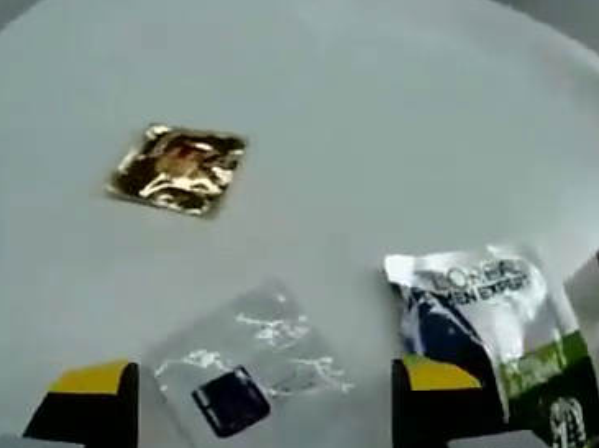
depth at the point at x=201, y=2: 14.4 in
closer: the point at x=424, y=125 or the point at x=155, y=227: The point at x=155, y=227
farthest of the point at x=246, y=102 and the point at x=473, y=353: The point at x=246, y=102
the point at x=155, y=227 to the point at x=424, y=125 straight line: 7.9 in
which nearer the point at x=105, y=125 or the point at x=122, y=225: The point at x=122, y=225
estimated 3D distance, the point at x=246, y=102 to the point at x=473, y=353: 8.1 in
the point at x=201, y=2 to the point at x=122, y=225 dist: 14.0 in
